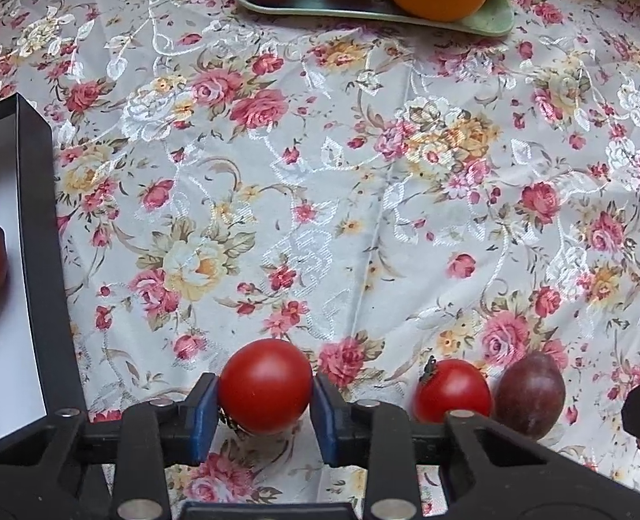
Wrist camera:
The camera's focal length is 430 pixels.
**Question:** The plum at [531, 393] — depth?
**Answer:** Approximately 16.2cm.

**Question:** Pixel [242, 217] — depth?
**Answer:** Approximately 19.9cm.

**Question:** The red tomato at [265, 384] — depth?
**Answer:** Approximately 13.4cm.

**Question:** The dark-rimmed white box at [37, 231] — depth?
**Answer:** Approximately 16.2cm.

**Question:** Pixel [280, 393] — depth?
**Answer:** Approximately 13.5cm.

